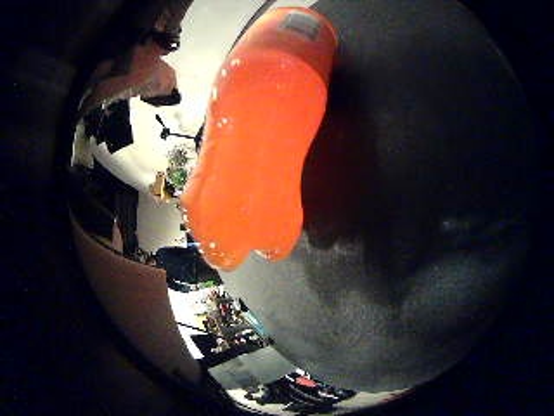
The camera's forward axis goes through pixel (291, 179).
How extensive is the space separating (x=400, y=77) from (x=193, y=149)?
1.805m

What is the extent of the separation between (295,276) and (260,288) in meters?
0.074

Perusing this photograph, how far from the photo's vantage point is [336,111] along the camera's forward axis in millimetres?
80

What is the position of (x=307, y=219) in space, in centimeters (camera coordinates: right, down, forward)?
(0.4, 2.7, 8.7)

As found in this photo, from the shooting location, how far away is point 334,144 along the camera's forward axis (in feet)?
0.259

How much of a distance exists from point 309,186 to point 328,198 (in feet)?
0.058

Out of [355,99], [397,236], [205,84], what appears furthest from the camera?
[205,84]

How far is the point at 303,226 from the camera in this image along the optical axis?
0.289 feet

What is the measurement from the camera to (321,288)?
0.225ft

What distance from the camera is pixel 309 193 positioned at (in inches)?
3.51

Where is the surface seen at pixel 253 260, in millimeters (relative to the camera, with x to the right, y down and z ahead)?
(-57, 97, 135)

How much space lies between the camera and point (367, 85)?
0.061m

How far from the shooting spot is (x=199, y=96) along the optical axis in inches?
24.79

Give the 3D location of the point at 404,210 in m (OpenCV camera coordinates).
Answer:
(0.045, 0.014, 0.047)

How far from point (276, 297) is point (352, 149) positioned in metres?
0.145

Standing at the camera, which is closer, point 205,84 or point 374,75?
point 374,75

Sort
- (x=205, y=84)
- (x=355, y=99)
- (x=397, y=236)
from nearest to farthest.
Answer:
(x=397, y=236), (x=355, y=99), (x=205, y=84)

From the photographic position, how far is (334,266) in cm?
6.6

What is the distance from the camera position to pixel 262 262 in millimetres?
121

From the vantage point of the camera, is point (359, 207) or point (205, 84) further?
point (205, 84)

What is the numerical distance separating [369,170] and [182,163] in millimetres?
1707

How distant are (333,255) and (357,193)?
3.9cm
